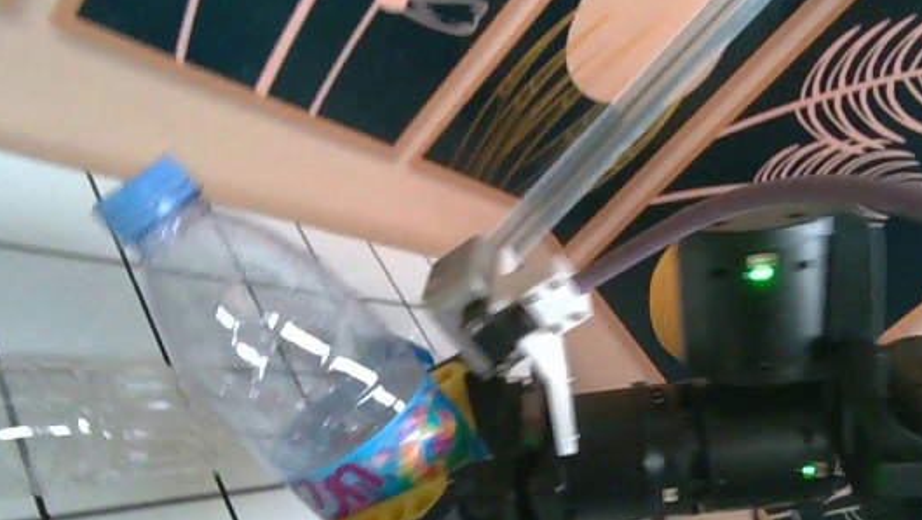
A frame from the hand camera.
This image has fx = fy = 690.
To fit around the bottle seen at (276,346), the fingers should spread 6.7 centimetres.
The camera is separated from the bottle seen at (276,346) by 24.7 centimetres.
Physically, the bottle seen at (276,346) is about 14.4 centimetres in length.
